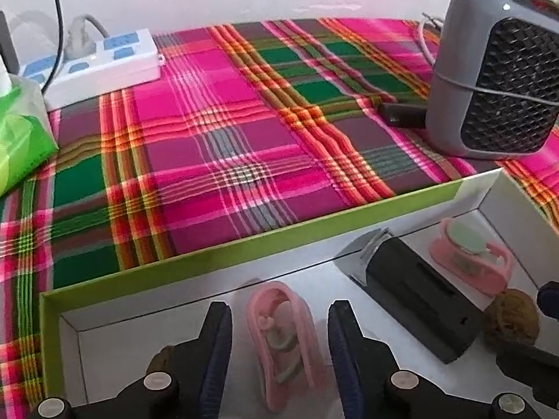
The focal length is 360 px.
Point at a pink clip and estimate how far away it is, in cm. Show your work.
Location: (280, 325)
Endpoints: (256, 351), (315, 337)
Apparent span = √((315 - 256)² + (351 - 337)²) = 61 px
Real span ≈ 2.3 cm
Depth = focal length · real span / apparent span = 360 · 2.3 / 61 = 13.6 cm
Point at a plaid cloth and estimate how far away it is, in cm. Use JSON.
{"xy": [257, 129], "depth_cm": 24.3}
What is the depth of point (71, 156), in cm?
21.5
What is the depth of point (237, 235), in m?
0.181
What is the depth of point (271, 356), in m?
0.128
